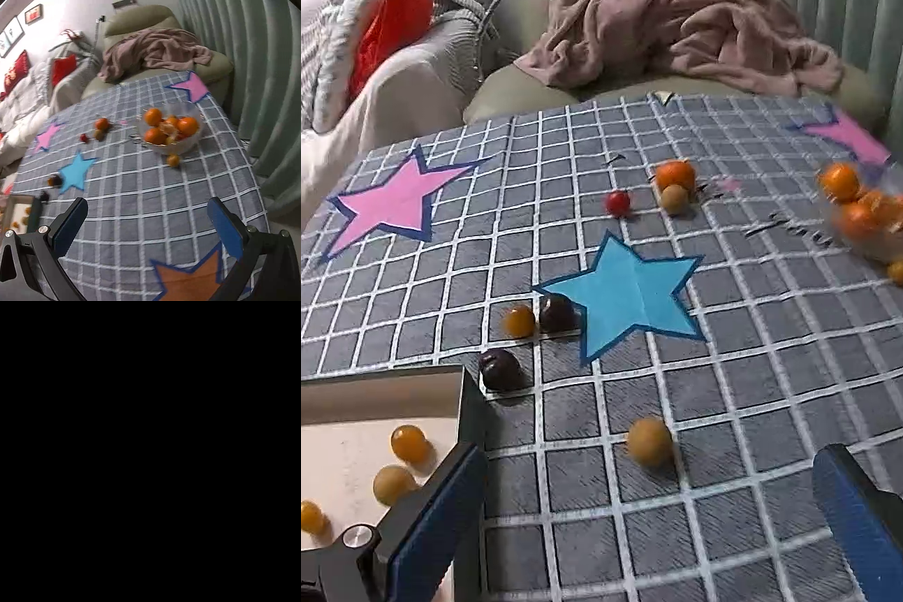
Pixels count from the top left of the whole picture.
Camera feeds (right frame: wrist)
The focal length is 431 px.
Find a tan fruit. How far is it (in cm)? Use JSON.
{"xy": [648, 441], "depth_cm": 22.4}
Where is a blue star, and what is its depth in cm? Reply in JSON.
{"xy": [628, 293], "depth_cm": 32.1}
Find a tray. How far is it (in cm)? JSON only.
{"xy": [475, 408], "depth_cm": 24.1}
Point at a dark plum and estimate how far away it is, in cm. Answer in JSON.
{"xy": [499, 368], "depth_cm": 25.8}
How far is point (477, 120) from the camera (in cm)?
72.7
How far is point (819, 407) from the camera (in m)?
0.255
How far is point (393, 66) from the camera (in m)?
0.678
